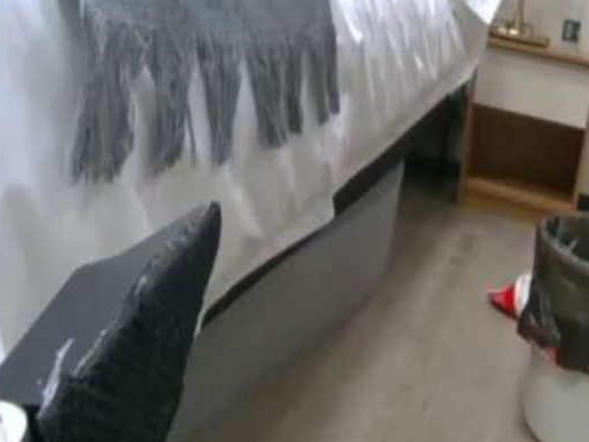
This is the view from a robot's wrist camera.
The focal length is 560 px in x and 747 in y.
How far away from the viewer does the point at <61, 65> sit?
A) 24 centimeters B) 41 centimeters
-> B
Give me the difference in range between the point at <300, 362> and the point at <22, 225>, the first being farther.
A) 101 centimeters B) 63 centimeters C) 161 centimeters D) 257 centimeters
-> B
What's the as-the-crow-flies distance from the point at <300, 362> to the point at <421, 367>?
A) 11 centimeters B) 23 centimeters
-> B
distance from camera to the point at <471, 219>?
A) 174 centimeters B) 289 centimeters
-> A
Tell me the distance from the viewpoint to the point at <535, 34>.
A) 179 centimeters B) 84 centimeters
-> A
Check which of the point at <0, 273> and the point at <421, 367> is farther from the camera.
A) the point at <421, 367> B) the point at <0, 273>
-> A
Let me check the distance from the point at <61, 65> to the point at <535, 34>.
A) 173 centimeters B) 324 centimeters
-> A
